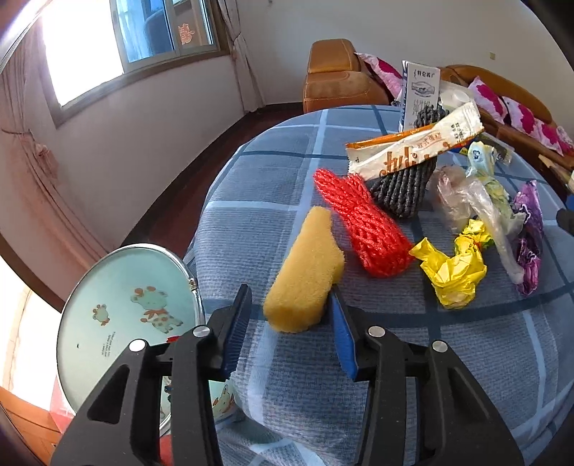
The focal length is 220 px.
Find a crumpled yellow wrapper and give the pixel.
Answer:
(456, 269)

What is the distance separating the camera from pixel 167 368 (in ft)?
0.201

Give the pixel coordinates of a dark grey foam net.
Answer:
(405, 189)

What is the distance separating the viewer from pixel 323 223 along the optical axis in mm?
146

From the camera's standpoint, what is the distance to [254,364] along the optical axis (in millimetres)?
110

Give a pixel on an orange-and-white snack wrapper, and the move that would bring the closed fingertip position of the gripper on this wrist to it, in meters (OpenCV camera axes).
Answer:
[412, 147], offset (0.107, -0.111, 0.027)

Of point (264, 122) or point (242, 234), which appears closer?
point (242, 234)

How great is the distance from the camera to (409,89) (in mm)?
238

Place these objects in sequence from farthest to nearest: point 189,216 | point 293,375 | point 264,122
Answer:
point 264,122
point 189,216
point 293,375

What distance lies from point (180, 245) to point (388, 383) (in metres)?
1.224

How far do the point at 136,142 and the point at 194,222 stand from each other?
2.046 ft

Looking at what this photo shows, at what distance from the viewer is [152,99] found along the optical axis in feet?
3.327

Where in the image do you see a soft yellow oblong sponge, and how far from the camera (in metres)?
[305, 272], 0.116 metres

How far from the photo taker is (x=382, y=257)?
0.130 meters

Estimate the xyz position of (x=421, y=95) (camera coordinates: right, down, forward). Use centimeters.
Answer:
(20.3, -21.3, 23.8)

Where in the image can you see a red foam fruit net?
(358, 222)

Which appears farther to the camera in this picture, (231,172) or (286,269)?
(231,172)

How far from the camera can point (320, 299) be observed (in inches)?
4.25

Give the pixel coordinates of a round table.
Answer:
(484, 358)

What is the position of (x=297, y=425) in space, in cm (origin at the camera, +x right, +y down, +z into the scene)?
(0.5, 9.7, 8.2)

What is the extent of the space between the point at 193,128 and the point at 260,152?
155.9 cm

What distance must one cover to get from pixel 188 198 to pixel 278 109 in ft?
5.406

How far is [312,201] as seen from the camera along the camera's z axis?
209 millimetres
